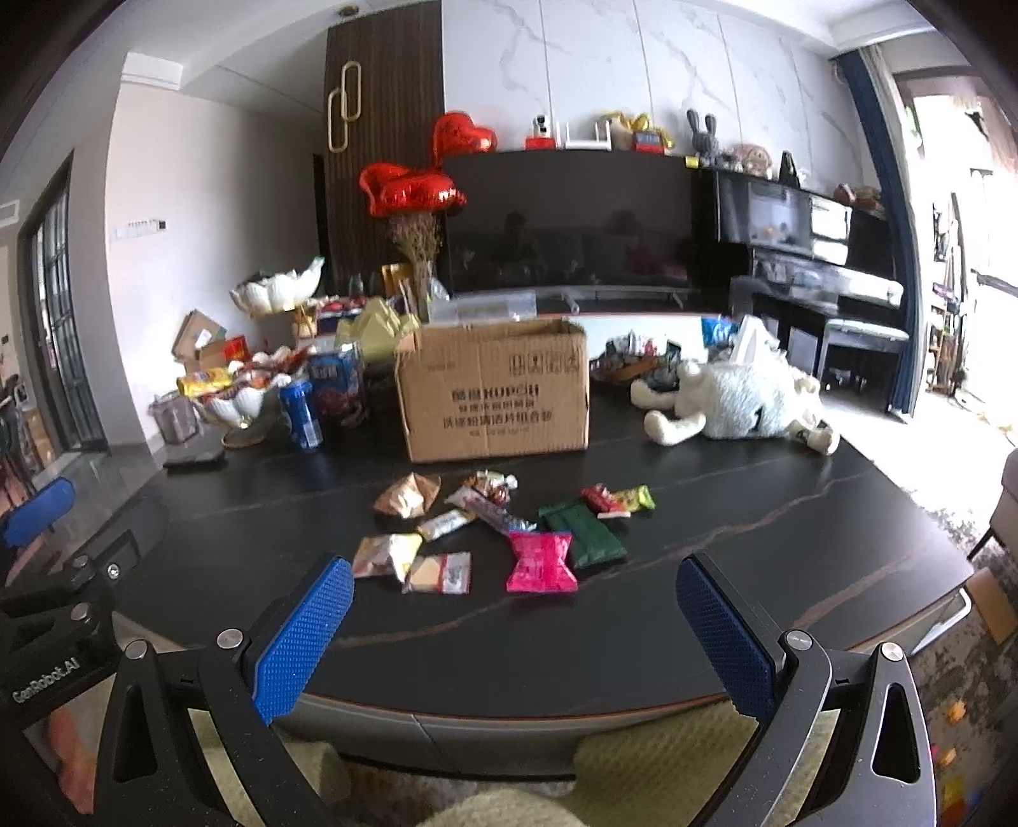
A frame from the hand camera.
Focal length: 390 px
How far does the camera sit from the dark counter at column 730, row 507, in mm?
380 millimeters.
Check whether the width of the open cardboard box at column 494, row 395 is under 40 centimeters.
Yes.
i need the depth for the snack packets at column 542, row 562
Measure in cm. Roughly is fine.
31 centimeters.
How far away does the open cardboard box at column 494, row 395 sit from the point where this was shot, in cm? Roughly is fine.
46 centimeters.
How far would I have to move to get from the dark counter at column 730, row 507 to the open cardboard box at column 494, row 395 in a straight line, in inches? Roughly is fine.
12 inches.
